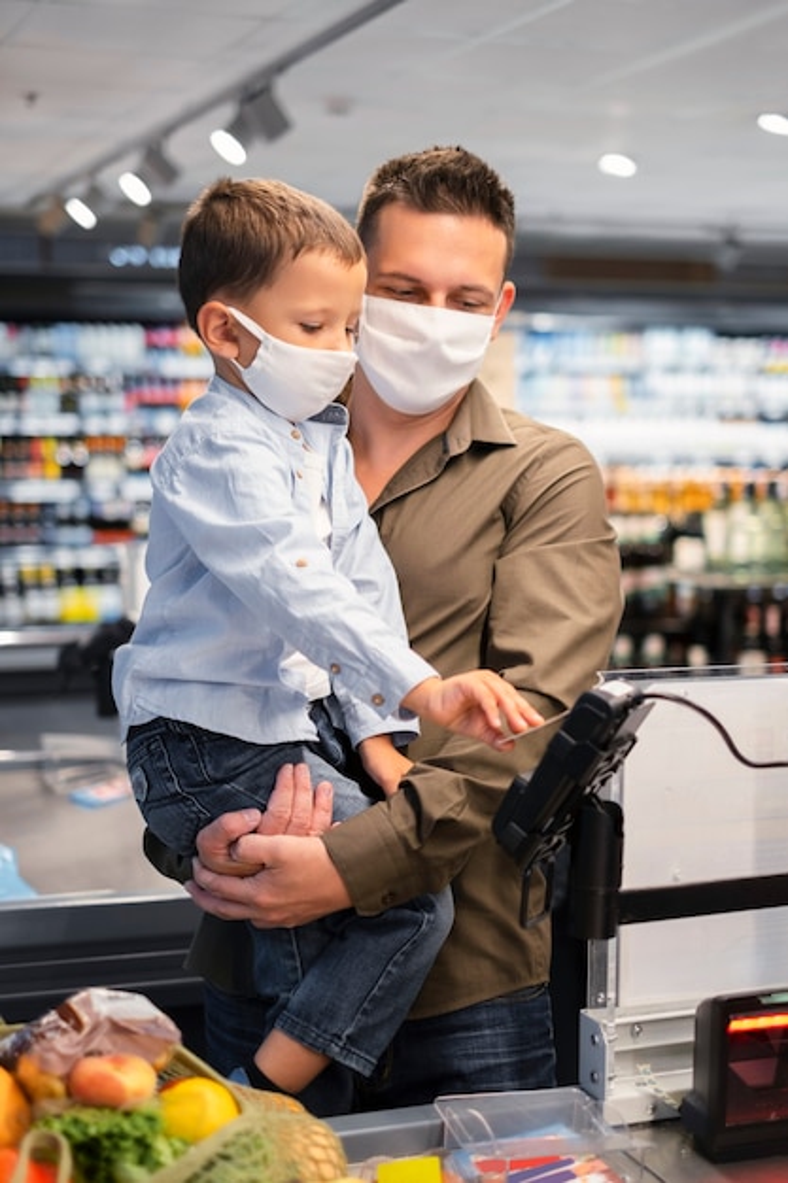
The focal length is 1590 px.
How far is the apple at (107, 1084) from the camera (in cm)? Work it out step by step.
Opposite edges: (68, 1078), (158, 1084)
Real size ≈ 6.8 cm
Size in pixels = √((158 - 68)² + (1084 - 1078)²) = 90 px
Depth = focal length · real size / size in pixels = 1590 · 6.8 / 90 = 120.1 cm
